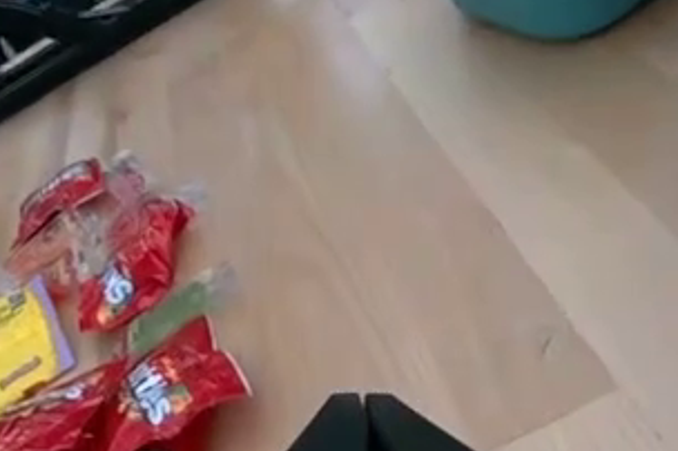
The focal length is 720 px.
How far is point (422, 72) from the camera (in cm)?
40.1
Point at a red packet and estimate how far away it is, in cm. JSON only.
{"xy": [186, 378], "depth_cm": 29.4}
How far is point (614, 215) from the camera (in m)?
0.27
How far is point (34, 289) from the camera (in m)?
0.41
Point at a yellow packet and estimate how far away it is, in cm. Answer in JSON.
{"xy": [7, 353], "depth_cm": 38.0}
